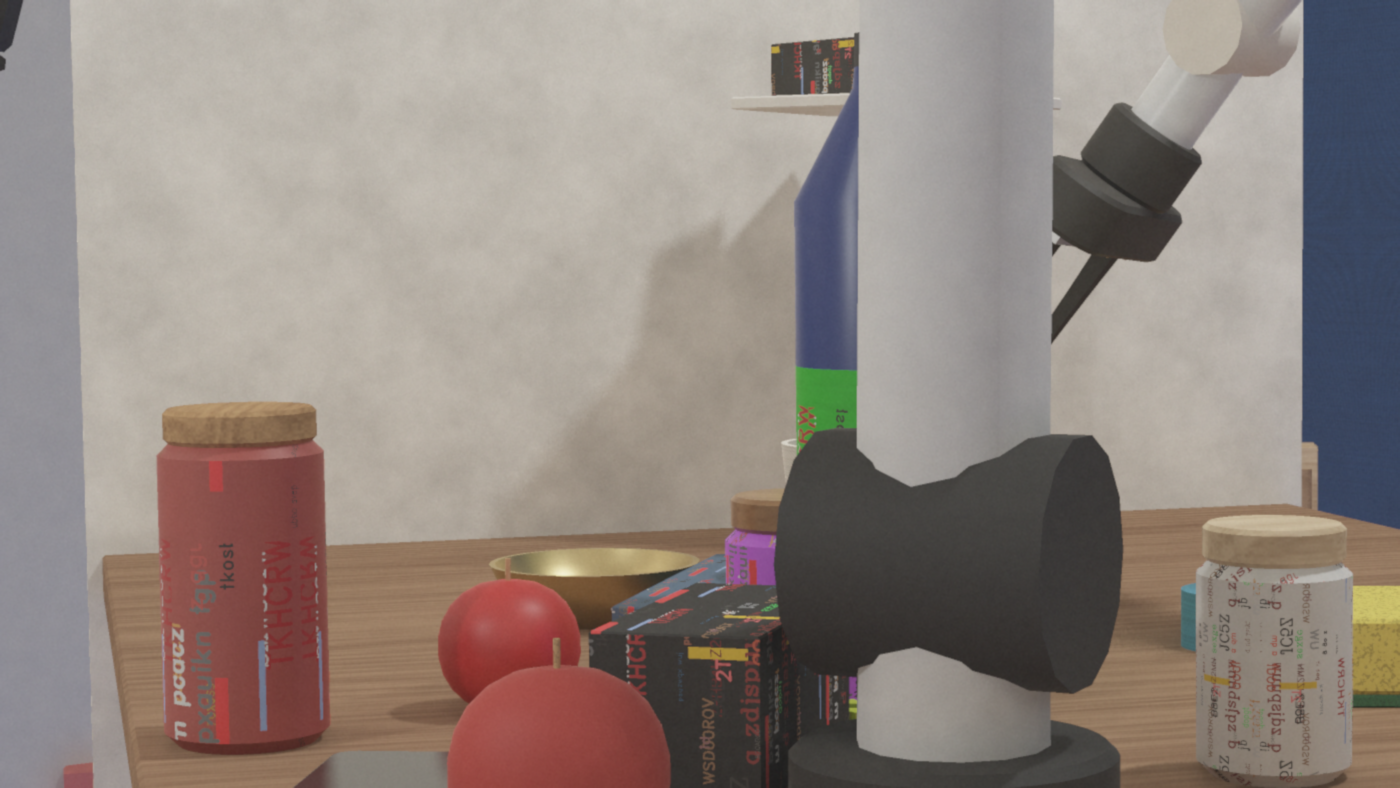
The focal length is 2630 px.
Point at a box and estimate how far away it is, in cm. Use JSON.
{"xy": [720, 683], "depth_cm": 96.6}
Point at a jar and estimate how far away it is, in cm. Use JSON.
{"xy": [243, 577], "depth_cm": 111.0}
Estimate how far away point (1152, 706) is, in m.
1.202
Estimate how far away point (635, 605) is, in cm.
128.5
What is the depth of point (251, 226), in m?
1.796
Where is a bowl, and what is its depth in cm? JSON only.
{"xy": [595, 590], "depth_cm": 141.3}
